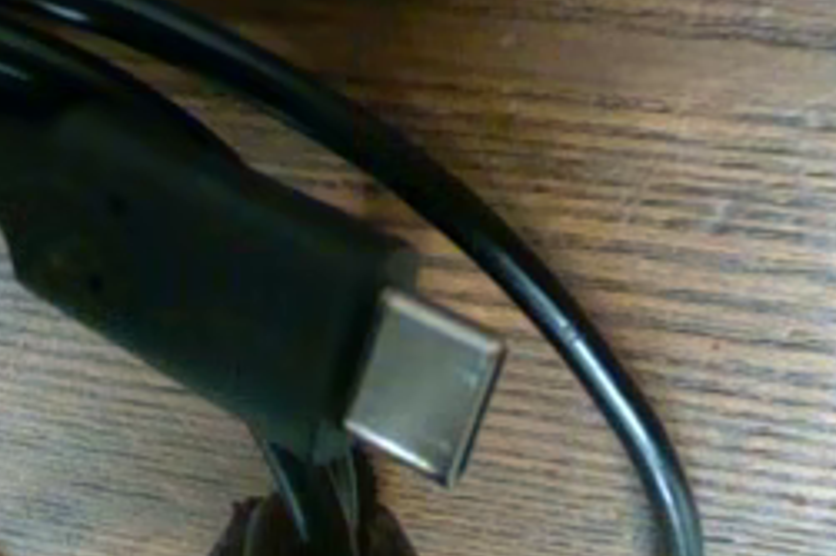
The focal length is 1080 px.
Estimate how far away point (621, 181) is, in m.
0.077
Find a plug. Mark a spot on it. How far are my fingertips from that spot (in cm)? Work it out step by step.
Where the fingertips would meet: pixel (334, 553), depth ~ 9.5 cm
Plug: pixel (224, 274), depth ~ 7.4 cm
Ahead = object depth - fingertip depth = 7.4 - 9.5 = -2.1 cm
Right of the fingertips ~ -0.7 cm
Down from the fingertips ~ -2.7 cm
Total distance = sqrt(ahead**2 + right**2 + down**2) = sqrt((-2.1)**2 + (-0.7)**2 + (-2.7)**2) = 3.5 cm
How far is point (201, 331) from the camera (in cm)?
7.5
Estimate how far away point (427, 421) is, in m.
0.077
